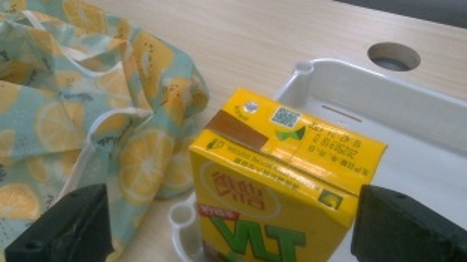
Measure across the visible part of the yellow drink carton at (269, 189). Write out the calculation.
True size ~ 6.1 cm
Endpoints: (190, 150), (348, 229)
Size in pixels = sqrt((348 - 190)**2 + (229 - 150)**2) = 177 px
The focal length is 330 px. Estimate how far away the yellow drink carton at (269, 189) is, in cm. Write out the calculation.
Depth = focal length * true size / size in pixels = 330 * 6.1 / 177 = 11.4 cm
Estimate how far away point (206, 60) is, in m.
0.34
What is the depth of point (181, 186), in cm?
23.4
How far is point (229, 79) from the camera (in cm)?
31.5
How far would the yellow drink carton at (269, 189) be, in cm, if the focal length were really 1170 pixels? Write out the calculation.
Depth = focal length * true size / size in pixels = 1170 * 6.1 / 177 = 40.3 cm
